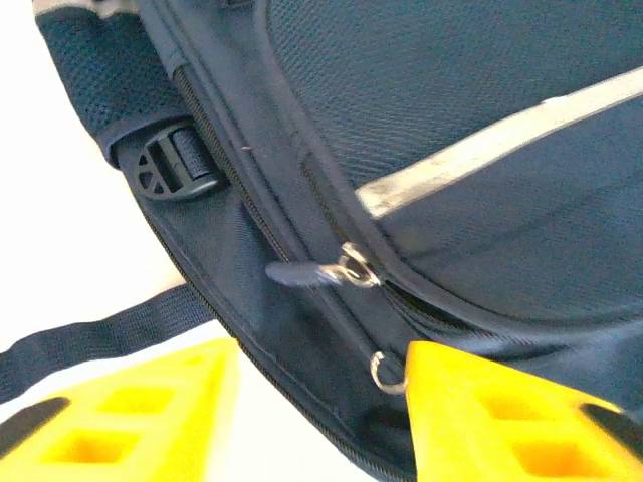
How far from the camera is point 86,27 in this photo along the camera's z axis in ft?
0.58

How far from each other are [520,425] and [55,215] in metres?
0.23

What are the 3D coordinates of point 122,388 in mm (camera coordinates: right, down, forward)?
(-36, 27, 70)

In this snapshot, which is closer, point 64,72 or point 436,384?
point 436,384

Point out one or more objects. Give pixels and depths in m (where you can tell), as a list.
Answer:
- bag strap [101,336]: 0.194 m
- metal ring [387,375]

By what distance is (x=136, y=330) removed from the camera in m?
0.20

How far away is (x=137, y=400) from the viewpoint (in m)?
0.07

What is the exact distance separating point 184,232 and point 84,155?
0.10 m

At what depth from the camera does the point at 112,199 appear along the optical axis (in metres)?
0.21

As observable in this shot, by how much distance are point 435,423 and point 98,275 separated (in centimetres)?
18.8

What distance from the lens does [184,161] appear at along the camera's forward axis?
16.7cm

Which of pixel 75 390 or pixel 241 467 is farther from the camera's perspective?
pixel 241 467

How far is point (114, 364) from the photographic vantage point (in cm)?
19.2

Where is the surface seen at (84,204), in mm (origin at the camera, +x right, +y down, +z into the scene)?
(-126, -19, 209)

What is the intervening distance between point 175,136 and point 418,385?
140 millimetres

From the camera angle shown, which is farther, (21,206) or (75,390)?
(21,206)

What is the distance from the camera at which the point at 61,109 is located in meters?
0.22

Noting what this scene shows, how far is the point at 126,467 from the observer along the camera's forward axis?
0.05 metres
